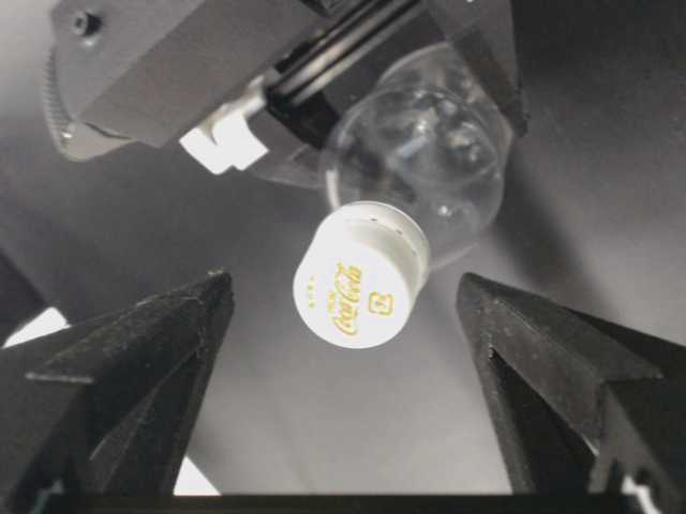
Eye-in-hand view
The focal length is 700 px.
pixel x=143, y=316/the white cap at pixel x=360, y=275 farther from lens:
The white cap at pixel x=360, y=275.
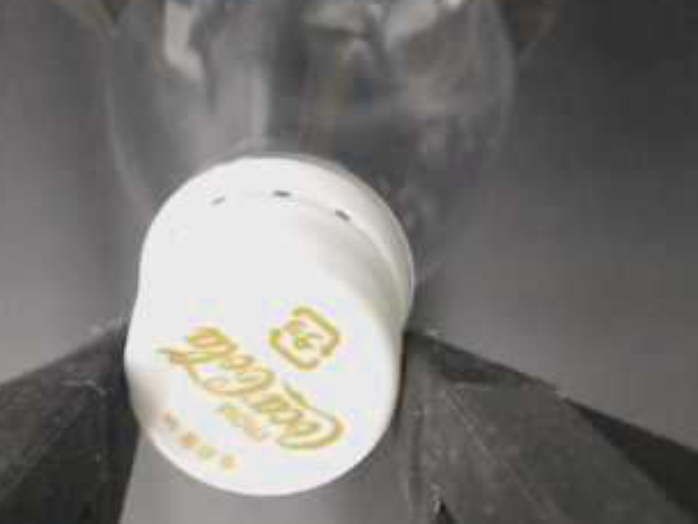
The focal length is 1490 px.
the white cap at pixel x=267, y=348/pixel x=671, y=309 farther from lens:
Pixel x=671, y=309.
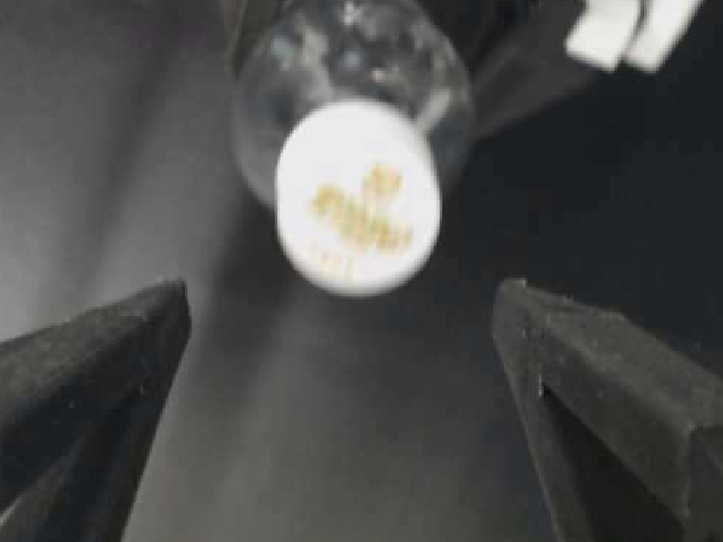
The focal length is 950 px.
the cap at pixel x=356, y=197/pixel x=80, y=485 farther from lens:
The cap at pixel x=356, y=197.
